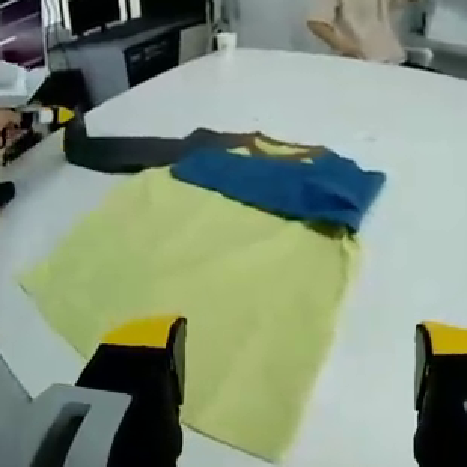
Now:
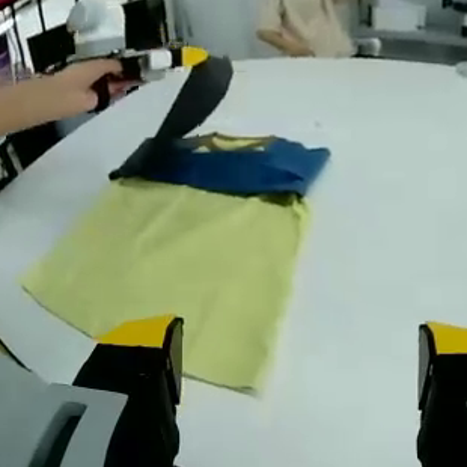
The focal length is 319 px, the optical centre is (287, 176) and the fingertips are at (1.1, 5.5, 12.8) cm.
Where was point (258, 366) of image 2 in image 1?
[285, 429]
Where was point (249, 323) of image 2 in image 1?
[280, 376]
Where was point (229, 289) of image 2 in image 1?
[261, 331]
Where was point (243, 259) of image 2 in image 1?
[279, 299]
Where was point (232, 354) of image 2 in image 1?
[258, 411]
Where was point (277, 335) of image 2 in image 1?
[310, 393]
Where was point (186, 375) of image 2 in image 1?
[202, 429]
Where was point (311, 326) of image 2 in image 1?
[350, 389]
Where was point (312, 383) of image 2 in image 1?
[343, 454]
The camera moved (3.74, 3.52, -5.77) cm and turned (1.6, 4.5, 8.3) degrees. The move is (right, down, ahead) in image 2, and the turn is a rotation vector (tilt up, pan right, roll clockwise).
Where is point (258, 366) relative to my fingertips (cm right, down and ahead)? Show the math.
In image 1: (285, 429)
Lens distortion: too large to triangulate
Estimated depth ≈ 24.3 cm
Right of the camera ≈ -2.5 cm
Down from the camera ≈ 16.6 cm
From the fingertips = (right, down, depth) − fingertips = (-2.5, 16.6, 24.3) − (1.1, 5.5, 12.8) = (-3.6, 11.1, 11.5) cm
Would closing now pinch that exact spot? no
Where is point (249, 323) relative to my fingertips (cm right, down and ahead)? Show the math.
In image 1: (280, 376)
Lens distortion: too large to triangulate
Estimated depth ≈ 28.2 cm
Right of the camera ≈ -3.7 cm
Down from the camera ≈ 14.1 cm
From the fingertips = (right, down, depth) − fingertips = (-3.7, 14.1, 28.2) − (1.1, 5.5, 12.8) = (-4.8, 8.6, 15.4) cm
Would closing now pinch that exact spot? no
